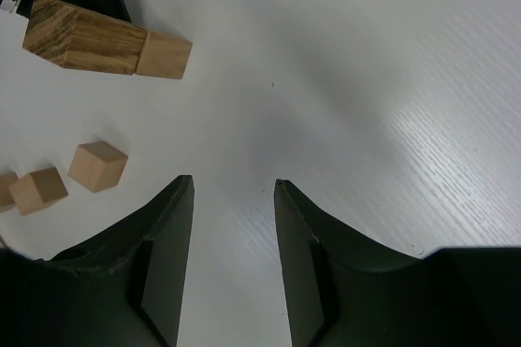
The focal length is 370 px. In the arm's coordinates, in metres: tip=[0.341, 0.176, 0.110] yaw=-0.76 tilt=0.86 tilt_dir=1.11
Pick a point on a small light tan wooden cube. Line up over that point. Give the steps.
Small light tan wooden cube: at (96, 167)
Where the gripper would land: (289, 155)
Error right in the image ≈ -0.147 m
Error up in the image ≈ -0.011 m
Image right, in the arm's axes = (cos(yaw), sin(yaw)) = (cos(-0.76), sin(-0.76)) = (0.725, -0.689)
Image up, in the arm's axes = (-sin(yaw), cos(yaw)) = (0.689, 0.725)
Move = error right * image right + error up * image up = -0.147 * (0.725, -0.689) + (-0.011) * (0.689, 0.725) = (-0.114, 0.093) m
Goal = tip + move = (0.341, 0.176) + (-0.114, 0.093) = (0.227, 0.269) m
Length of the move = sqrt((-0.114)^2 + 0.093^2) = 0.147 m
Already lined up (within 0.02 m)? 0.147 >= 0.02, so no
